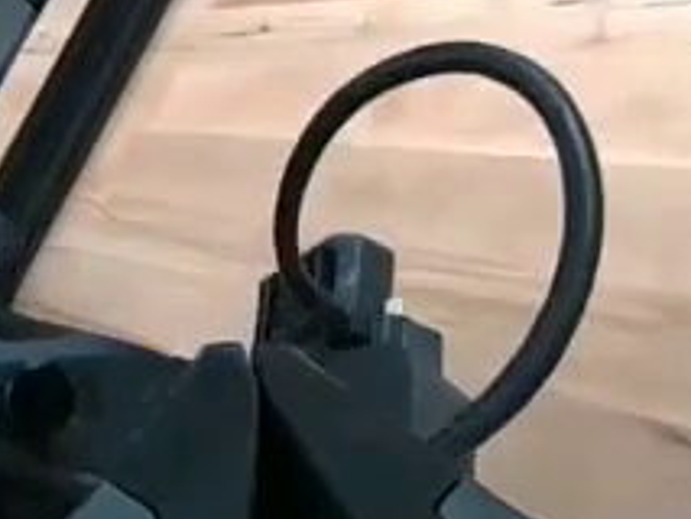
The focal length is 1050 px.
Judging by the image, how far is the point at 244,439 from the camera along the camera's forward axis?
3.22 inches

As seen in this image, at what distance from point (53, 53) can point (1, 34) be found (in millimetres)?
2566

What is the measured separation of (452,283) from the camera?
437 millimetres

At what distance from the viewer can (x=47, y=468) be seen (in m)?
0.18

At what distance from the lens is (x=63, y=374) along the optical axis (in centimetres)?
19.6

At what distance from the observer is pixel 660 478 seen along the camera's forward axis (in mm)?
351

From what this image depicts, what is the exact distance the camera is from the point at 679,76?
41.8cm

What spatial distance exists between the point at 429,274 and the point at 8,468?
283 mm

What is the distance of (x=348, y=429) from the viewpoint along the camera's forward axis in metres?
0.09

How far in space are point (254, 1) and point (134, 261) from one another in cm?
17.6

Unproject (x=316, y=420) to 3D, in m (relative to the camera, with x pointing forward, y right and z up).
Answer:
(0.087, -0.003, -0.013)

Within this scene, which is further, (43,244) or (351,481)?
(43,244)

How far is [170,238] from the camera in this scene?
1.882ft

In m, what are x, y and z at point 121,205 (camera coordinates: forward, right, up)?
(0.618, -0.135, 0.032)

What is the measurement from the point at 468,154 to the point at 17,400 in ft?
1.01

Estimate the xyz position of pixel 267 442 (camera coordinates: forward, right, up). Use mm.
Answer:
(88, -7, -15)

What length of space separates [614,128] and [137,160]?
307mm

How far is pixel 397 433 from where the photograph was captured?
85 mm

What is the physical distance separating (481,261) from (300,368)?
1.110 ft
